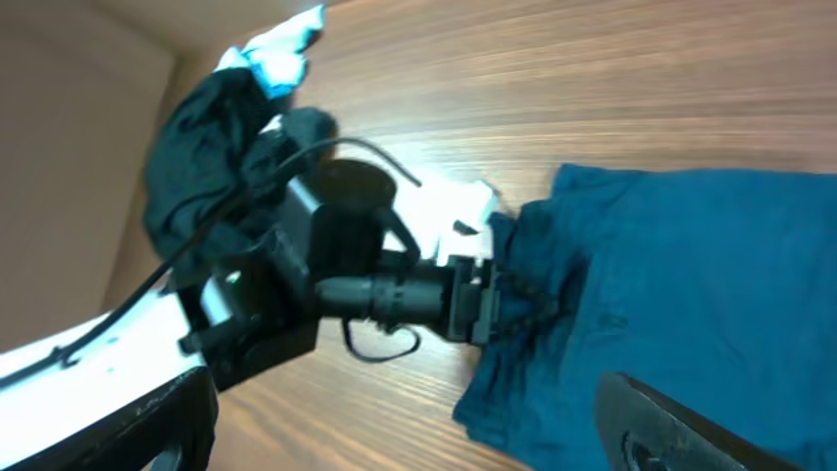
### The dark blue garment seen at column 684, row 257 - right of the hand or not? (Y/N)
Y

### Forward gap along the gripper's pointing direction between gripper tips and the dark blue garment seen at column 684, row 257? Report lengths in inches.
about 9.0in

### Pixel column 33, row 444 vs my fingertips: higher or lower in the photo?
lower

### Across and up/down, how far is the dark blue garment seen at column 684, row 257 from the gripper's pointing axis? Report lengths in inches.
8.5in right, then 3.4in down

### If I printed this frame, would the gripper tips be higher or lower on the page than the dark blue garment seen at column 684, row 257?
lower

